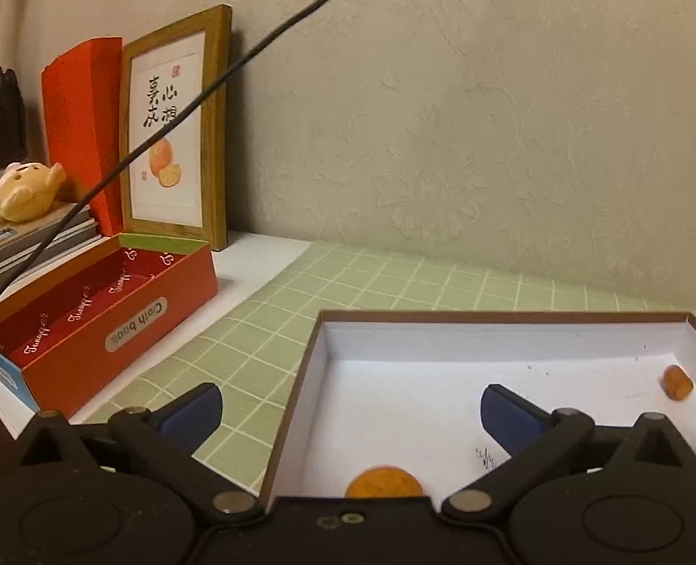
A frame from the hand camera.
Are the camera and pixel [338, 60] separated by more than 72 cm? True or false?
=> false
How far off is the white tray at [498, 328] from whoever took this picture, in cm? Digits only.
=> 28.5
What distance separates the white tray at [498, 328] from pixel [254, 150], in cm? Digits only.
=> 42.7
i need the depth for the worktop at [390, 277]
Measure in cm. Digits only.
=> 42.6
